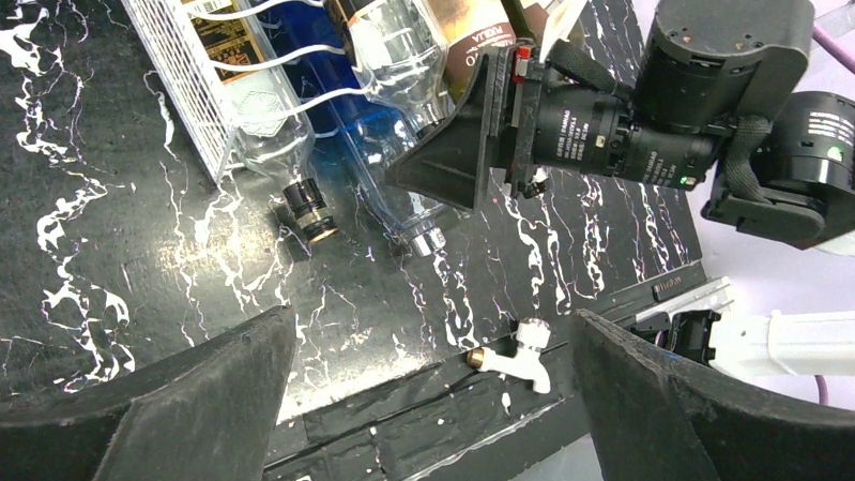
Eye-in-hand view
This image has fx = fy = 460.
Prompt: How far apart are the jaw tips and the blue bottle seen at (382, 146)? Reply in plain English.
Response: The fingertips are 30.8cm from the blue bottle seen at (382, 146).

Prompt: What is the remaining forward travel for the fingers to reach the rack seen at (179, 65)? Reply in plain English.
Response: Looks like 24.1cm.

Prompt: Quick one: lateral offset from the jaws to the rack seen at (179, 65)? Reply in plain English.
Response: Roughly 18.7cm left for the rack seen at (179, 65).

